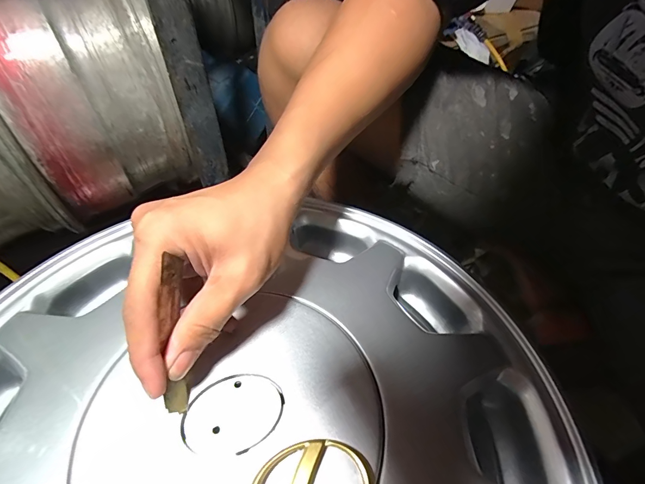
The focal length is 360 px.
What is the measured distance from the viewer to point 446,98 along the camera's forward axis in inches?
14.52

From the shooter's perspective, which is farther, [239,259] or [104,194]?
[104,194]

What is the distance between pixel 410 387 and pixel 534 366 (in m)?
0.10

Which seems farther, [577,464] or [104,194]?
[104,194]

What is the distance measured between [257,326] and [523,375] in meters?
0.19

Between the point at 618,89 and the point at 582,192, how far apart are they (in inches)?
5.48

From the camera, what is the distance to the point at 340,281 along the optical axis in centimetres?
28.9

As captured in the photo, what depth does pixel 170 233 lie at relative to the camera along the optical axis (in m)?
0.18

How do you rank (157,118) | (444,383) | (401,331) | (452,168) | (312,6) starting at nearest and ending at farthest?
(444,383)
(401,331)
(312,6)
(452,168)
(157,118)

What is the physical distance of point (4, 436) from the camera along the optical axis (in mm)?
217

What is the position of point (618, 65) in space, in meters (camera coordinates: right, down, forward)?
(0.215, -0.128, 0.259)

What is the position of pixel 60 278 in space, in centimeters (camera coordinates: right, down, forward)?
(-22.0, 3.1, 30.0)

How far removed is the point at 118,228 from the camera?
0.33 meters

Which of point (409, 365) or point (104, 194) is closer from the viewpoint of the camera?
point (409, 365)

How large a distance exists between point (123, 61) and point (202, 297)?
0.41 metres

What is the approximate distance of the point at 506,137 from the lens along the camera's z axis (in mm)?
382

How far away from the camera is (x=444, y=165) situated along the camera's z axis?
0.40m

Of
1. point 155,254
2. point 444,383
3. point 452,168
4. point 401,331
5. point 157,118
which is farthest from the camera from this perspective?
point 157,118

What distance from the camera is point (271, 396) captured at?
0.721 ft

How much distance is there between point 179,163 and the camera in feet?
1.87

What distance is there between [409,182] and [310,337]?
0.829 ft

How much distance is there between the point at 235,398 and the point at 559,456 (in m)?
0.20

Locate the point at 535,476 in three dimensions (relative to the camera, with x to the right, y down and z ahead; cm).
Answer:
(14.3, 15.8, 24.0)
